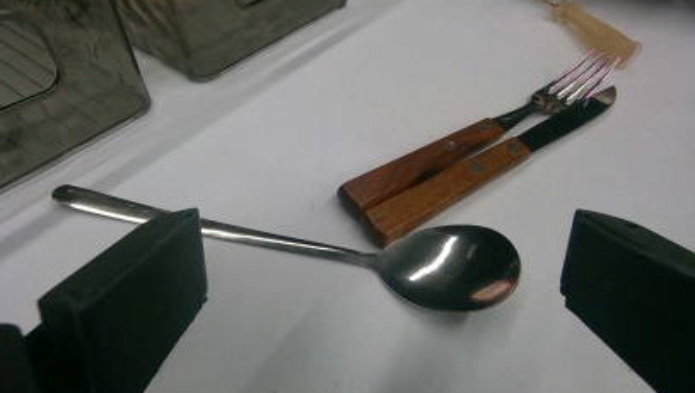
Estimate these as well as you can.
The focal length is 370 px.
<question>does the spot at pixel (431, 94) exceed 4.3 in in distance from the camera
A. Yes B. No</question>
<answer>A.</answer>
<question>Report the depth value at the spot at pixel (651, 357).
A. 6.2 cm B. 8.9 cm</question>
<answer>A.</answer>
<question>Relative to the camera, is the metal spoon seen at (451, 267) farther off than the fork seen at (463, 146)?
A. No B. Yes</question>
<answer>A.</answer>
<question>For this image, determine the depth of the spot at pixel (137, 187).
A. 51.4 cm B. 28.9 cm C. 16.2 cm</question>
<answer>C.</answer>
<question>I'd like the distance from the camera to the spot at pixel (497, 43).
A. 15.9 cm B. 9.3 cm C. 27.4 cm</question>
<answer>C.</answer>
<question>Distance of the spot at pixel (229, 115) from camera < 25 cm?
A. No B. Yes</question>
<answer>B.</answer>
